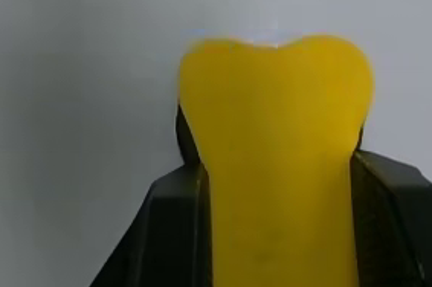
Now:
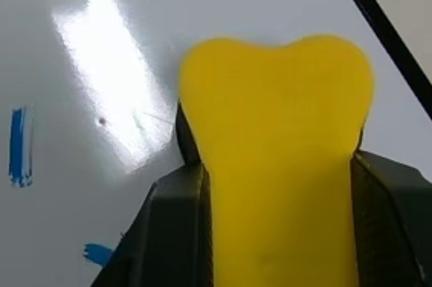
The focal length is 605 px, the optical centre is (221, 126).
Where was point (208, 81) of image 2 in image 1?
moved
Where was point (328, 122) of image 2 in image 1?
moved
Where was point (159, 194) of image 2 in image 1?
on the gripper
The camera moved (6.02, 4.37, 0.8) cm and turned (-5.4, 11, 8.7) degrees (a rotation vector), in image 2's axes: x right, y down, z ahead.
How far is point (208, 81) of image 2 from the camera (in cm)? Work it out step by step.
In image 1: it moved, so can't triangulate
Estimated depth ≈ 9.8 cm
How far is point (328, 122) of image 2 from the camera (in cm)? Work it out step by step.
In image 1: it moved, so can't triangulate
Estimated depth ≈ 9.8 cm
